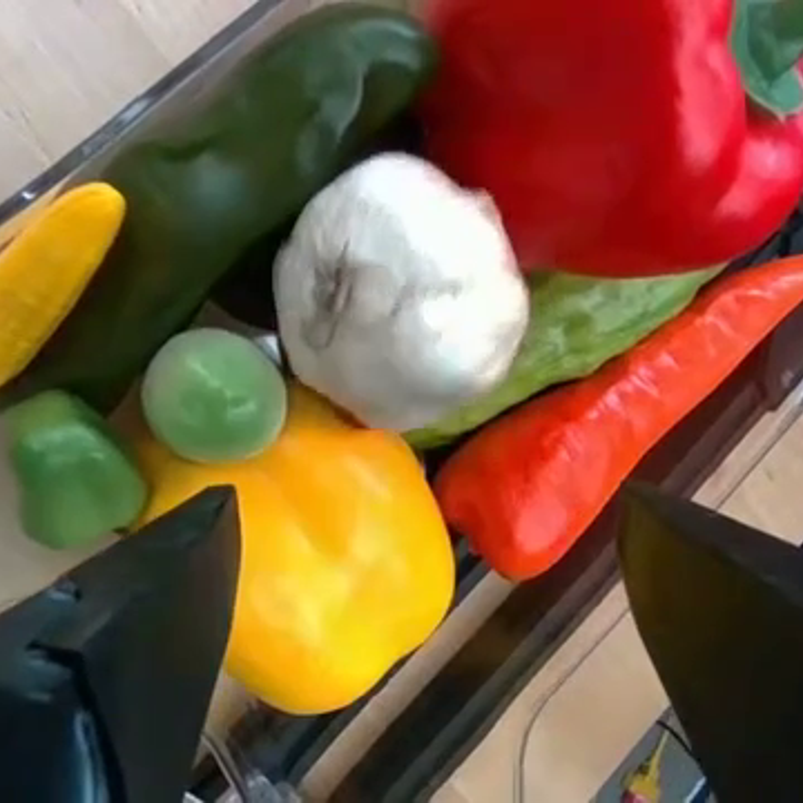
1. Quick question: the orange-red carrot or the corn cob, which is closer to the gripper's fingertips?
corn cob
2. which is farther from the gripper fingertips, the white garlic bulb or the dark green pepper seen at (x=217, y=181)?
dark green pepper
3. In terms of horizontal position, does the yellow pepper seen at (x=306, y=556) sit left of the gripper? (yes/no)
Yes.
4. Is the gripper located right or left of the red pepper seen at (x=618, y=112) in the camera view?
left
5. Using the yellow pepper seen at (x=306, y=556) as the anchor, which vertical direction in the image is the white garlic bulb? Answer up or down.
up
